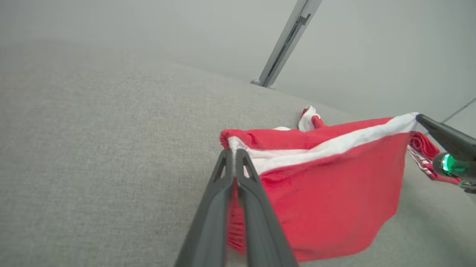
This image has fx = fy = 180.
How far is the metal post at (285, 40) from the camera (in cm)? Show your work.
True size: about 6.5 cm
Edge pixels: (279, 37), (295, 46)
Size in the image = sqrt((295 - 279)^2 + (46 - 37)^2) = 18 px
Distance = focal length * true size / size in the image = 180 * 6.5 / 18 = 65.0 cm
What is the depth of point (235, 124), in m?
0.27
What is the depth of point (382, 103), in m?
0.88
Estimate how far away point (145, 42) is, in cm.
59.1
